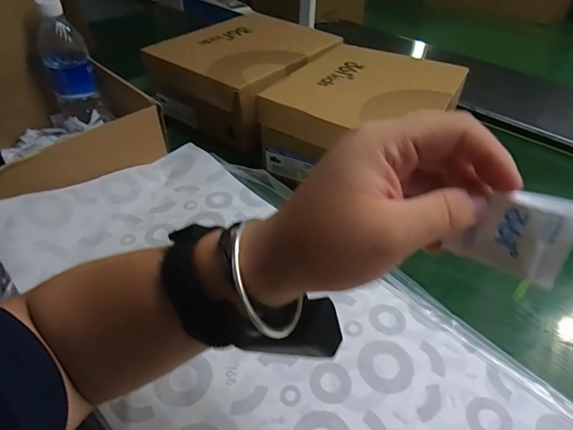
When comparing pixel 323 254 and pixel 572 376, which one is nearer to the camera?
pixel 323 254

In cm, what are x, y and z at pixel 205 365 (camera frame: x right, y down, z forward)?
(-7.2, 13.5, 34.5)

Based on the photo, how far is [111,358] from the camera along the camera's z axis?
0.209 meters

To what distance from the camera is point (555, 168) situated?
2.119ft

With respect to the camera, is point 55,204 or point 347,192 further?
point 55,204

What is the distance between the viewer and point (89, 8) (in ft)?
4.410

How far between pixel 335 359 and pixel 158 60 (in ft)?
1.966

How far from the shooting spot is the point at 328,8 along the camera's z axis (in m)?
2.192

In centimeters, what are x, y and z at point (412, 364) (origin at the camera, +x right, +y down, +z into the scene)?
(11.5, 13.6, 34.4)

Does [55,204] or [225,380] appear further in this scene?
[55,204]

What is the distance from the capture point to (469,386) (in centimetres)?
32.8

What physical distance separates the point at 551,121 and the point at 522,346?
0.514 meters

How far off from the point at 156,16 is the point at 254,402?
1356 millimetres

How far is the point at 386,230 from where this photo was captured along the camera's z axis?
0.147 m

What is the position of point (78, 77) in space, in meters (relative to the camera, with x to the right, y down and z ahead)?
(-0.314, -0.208, 0.595)

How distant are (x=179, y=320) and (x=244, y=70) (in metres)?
0.513

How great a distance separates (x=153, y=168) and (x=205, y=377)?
307 mm

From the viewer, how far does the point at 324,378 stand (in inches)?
13.35

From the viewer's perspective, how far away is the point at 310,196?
163 millimetres

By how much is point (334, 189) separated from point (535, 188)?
624mm

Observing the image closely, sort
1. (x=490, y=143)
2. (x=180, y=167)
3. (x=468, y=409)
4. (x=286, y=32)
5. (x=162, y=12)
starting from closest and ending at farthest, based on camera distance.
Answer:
(x=490, y=143) < (x=468, y=409) < (x=180, y=167) < (x=286, y=32) < (x=162, y=12)

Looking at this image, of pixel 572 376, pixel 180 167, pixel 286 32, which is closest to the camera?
pixel 572 376

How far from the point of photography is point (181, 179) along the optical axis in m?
0.529
